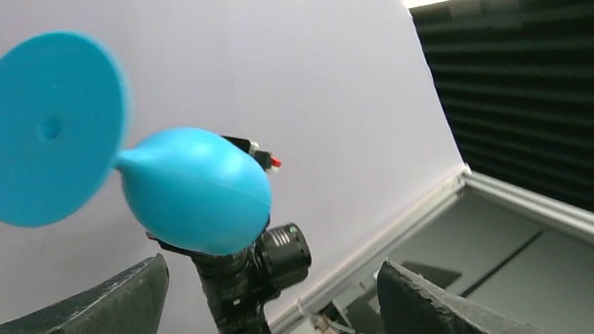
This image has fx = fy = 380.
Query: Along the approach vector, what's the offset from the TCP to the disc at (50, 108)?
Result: 0.075m from the fingertips.
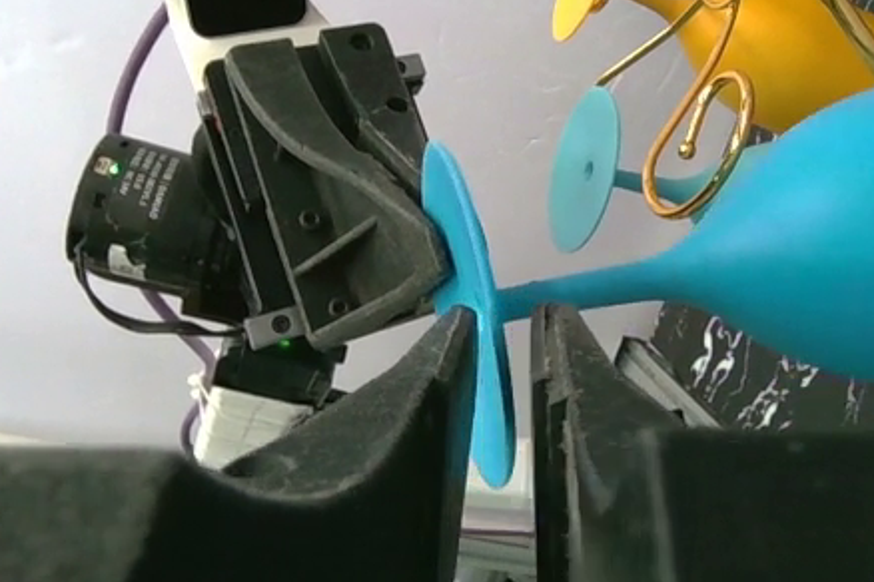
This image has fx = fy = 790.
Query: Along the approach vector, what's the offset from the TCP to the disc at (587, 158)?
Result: 0.166m from the fingertips.
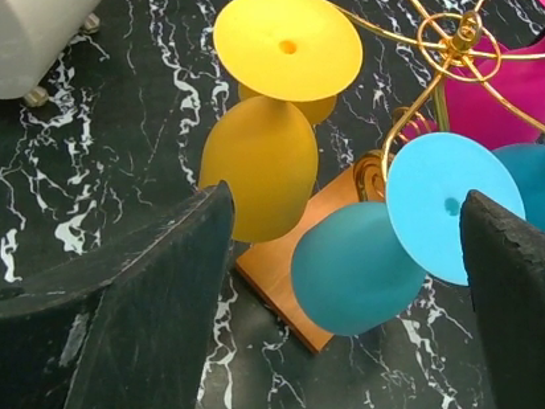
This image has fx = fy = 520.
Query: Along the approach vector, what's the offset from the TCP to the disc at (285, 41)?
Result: 0.121m from the fingertips.
